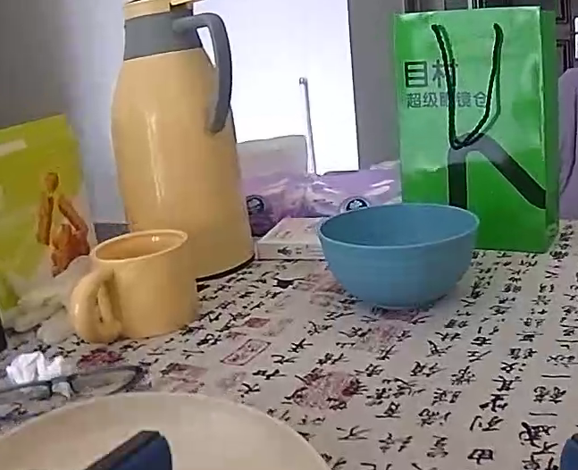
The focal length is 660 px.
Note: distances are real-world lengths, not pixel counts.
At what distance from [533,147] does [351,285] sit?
0.266m

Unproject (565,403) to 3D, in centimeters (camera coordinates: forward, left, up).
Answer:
(40.5, -18.3, -11.1)

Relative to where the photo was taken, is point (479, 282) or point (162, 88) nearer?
point (479, 282)

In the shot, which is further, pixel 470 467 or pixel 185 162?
pixel 185 162

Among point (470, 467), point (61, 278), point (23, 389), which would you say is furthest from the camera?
point (61, 278)

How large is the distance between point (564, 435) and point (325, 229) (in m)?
0.311

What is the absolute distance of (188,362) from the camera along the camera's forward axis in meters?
0.534

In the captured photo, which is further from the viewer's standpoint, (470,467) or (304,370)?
(304,370)

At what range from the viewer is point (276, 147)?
88.2 cm

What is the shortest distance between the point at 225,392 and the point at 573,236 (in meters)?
0.475

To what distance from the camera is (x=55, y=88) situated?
152.48 inches

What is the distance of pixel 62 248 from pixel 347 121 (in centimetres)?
244.6

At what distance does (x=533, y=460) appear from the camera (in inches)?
13.89

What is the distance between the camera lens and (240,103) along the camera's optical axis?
10.766ft

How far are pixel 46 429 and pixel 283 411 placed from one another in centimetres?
16.5

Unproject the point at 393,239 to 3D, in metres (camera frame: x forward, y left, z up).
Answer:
(0.670, -0.106, -0.004)

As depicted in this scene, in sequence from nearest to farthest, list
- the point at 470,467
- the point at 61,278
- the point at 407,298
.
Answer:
the point at 470,467
the point at 407,298
the point at 61,278

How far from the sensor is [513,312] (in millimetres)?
559

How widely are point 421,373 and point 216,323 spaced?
0.694 feet

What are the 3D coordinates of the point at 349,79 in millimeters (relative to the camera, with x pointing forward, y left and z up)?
(2991, -268, 712)

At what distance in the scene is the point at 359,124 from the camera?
3102 millimetres

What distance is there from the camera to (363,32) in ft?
10.183

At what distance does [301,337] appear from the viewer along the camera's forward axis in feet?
1.839
